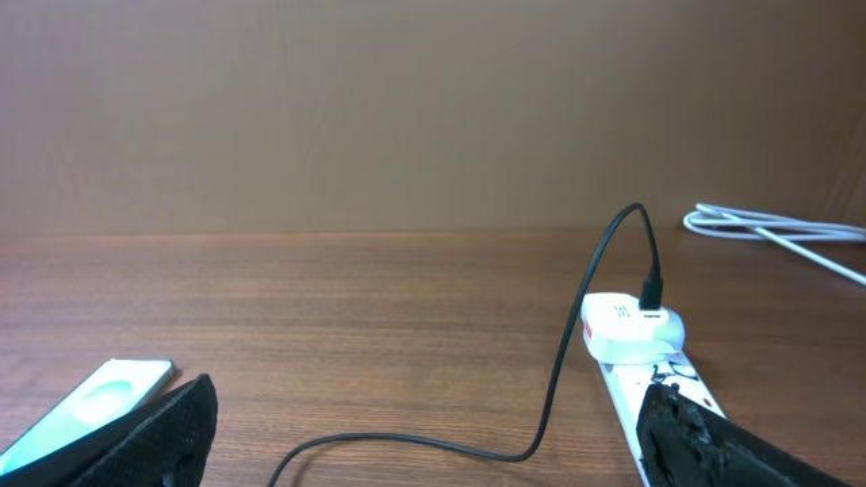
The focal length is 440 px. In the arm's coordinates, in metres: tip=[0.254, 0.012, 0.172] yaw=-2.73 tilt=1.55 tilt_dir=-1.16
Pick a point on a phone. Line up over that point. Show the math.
Phone: at (125, 380)
Spot straight below the gripper: below the picture
Offset right in the picture ≈ -0.264 m
Offset up in the picture ≈ 0.207 m
Picture right, in the arm's axes = (cos(yaw), sin(yaw)) = (cos(-2.73), sin(-2.73)) = (-0.916, -0.400)
Picture up, in the arm's axes = (-sin(yaw), cos(yaw)) = (0.400, -0.916)
Move = offset right × picture right + offset up × picture up = -0.264 × (-0.916, -0.400) + 0.207 × (0.400, -0.916) = (0.325, -0.084) m
New position = tip + move = (0.254, 0.012) + (0.325, -0.084) = (0.579, -0.072) m
Distance to move = √(0.325² + (-0.084)²) = 0.336 m
Lined up to begin with (within 0.02 m)? 0.336 ≥ 0.02, so no
